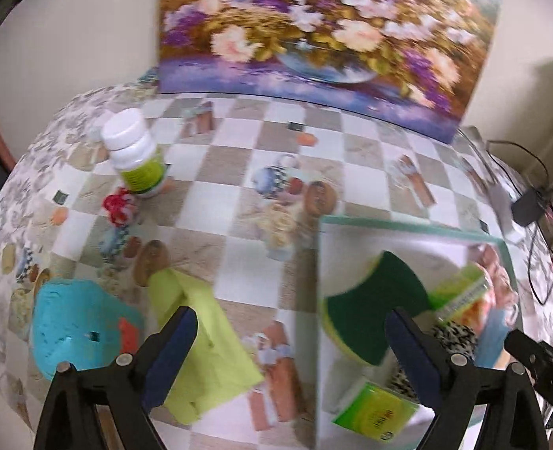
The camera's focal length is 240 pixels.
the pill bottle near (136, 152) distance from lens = 8.4 inches
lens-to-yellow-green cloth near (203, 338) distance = 7.3 inches
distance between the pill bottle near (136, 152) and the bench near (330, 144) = 10.0 inches
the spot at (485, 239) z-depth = 9.6 inches
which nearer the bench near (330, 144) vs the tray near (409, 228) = the tray
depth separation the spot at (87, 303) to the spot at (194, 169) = 6.9 inches
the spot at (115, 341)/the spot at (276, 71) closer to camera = the spot at (115, 341)
